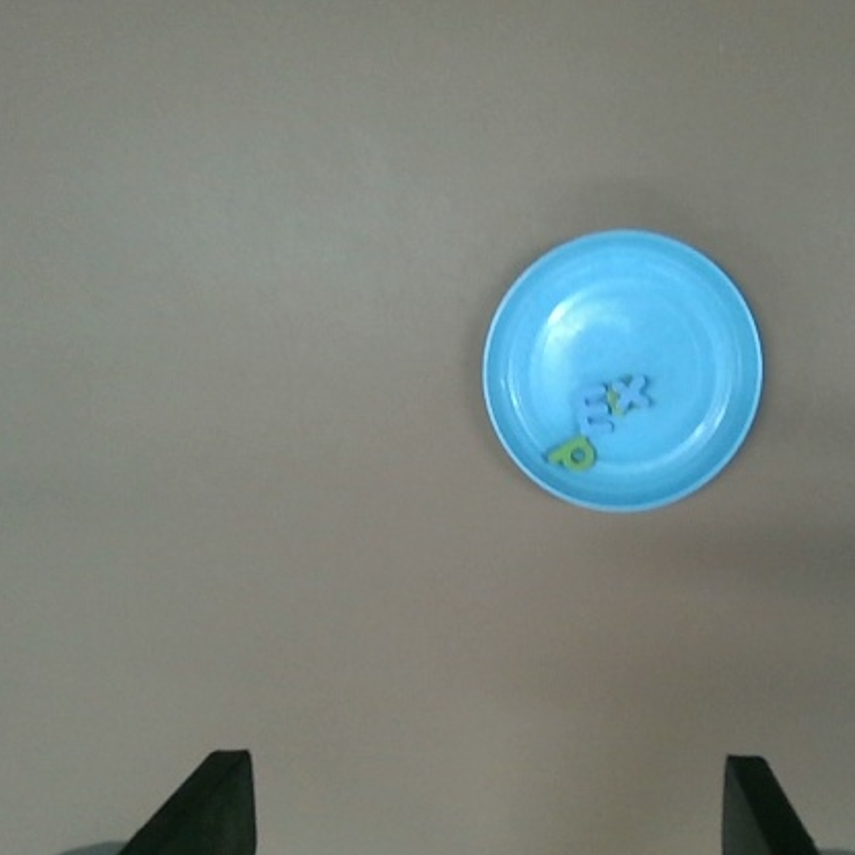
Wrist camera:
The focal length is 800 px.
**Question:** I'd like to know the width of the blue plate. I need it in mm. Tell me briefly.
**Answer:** Somewhere near 199 millimeters.

